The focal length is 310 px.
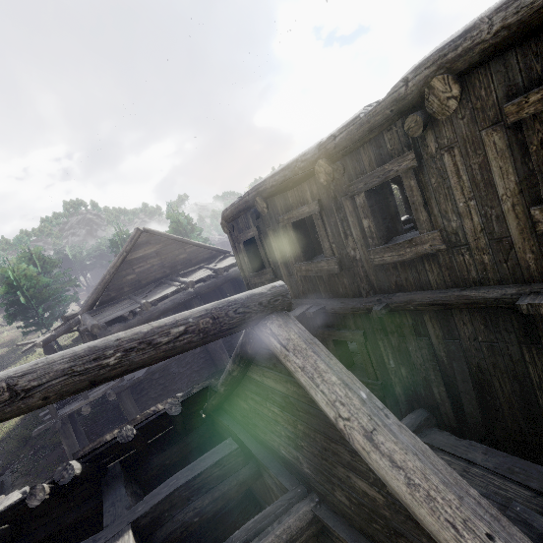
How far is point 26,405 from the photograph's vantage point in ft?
9.38

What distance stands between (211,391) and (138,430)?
1462 millimetres

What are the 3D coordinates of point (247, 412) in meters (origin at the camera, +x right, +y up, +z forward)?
(-0.44, -2.56, 5.60)

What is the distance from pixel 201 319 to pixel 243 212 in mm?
5190

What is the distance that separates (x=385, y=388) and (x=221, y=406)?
361cm

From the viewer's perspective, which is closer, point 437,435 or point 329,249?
point 437,435

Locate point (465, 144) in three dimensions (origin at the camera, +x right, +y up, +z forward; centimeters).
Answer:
(228, 149, 374)

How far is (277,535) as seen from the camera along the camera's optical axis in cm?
372

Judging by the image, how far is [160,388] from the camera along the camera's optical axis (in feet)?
52.2

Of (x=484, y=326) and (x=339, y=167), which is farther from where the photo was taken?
(x=339, y=167)

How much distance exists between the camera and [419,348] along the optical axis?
521 cm

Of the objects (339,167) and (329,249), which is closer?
(339,167)

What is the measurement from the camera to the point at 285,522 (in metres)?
3.84

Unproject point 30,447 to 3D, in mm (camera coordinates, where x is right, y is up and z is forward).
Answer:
(-12454, -9075, 15986)

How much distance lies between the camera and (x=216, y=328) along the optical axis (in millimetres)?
3607

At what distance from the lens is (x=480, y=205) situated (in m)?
3.84

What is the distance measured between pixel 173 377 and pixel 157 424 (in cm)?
1047

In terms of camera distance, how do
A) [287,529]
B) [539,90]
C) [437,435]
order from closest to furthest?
1. [539,90]
2. [287,529]
3. [437,435]

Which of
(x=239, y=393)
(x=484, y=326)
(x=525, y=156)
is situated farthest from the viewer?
(x=239, y=393)

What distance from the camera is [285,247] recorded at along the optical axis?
7422 mm

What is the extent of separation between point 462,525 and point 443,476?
302mm

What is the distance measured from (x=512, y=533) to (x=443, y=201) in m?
3.51

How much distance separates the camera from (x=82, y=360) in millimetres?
3058
